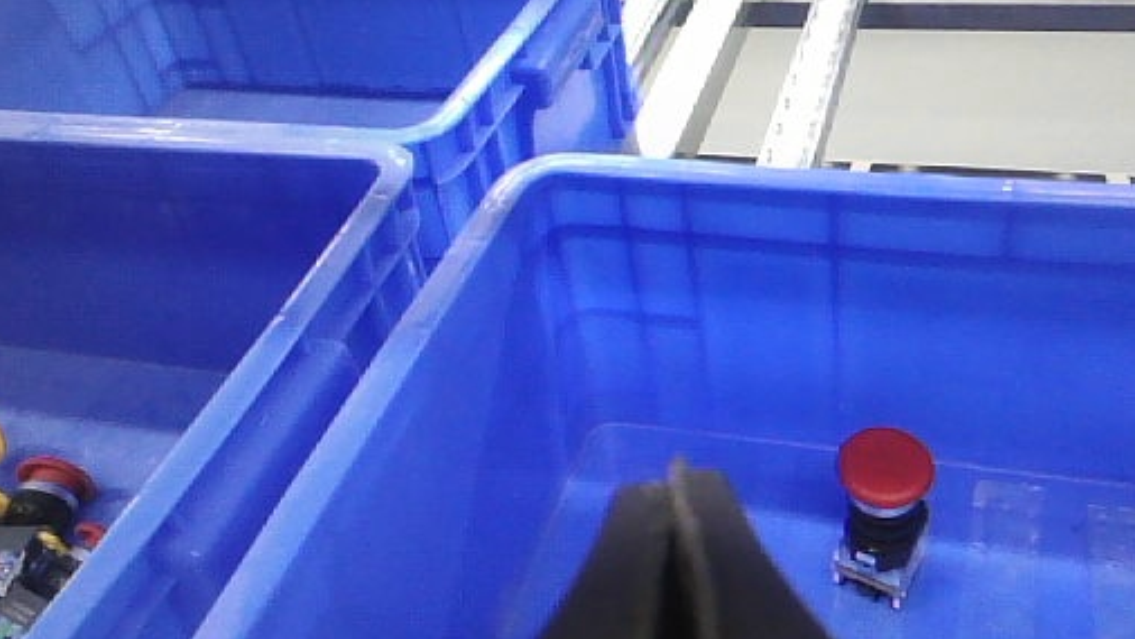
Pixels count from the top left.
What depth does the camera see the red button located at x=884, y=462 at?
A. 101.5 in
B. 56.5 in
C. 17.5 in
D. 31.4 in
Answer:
C.
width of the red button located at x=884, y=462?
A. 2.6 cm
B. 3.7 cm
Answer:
B.
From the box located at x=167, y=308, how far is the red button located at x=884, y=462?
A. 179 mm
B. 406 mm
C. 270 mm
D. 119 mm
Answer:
B.
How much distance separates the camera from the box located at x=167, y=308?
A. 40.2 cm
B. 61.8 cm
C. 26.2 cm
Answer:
B.
